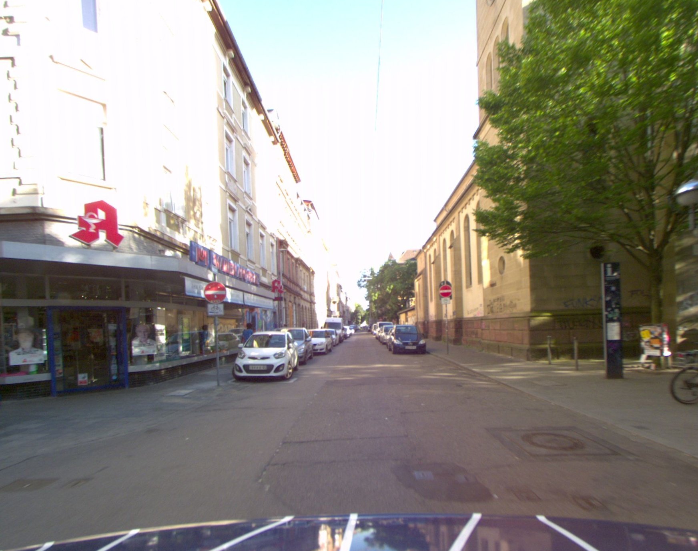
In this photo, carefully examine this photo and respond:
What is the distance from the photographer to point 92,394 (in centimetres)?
964

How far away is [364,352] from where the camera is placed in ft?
62.3

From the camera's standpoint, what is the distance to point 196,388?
1016 cm

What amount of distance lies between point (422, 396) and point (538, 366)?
5.89 m

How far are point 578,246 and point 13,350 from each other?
16572 mm

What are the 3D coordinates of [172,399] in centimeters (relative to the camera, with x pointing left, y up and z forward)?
(430, -303, 861)

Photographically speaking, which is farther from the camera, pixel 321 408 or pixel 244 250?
pixel 244 250

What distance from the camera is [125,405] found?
26.7 feet

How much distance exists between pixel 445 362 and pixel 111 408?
1098cm

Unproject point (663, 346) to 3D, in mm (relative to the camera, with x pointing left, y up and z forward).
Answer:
(-8411, -1909, 9389)

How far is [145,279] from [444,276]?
23.0 m

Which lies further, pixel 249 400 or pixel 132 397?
pixel 132 397

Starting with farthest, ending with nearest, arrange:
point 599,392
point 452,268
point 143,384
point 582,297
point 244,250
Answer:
1. point 452,268
2. point 244,250
3. point 582,297
4. point 143,384
5. point 599,392

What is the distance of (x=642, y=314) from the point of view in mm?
12342

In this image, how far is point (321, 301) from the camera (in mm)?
53038

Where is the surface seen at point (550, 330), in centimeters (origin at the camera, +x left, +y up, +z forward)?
(-705, -195, 1244)

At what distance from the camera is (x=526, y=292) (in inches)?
518

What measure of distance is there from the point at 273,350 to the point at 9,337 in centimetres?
611

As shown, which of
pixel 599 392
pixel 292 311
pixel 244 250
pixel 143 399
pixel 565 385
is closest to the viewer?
pixel 599 392

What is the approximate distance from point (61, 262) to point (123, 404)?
3.36 meters

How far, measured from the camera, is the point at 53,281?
913cm

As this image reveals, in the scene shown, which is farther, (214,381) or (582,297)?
(582,297)

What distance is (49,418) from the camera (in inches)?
284
